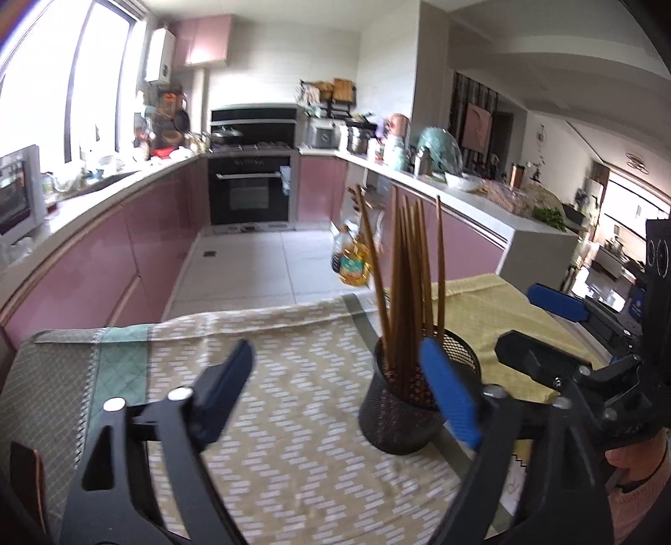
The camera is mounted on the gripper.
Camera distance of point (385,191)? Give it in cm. Approximately 150.5 cm.
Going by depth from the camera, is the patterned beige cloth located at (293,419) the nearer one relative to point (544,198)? Yes.
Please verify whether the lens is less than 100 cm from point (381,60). No.
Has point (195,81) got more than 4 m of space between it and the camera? No.
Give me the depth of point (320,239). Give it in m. Approximately 2.388 m.
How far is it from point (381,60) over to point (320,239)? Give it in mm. Approximately 1840 mm.
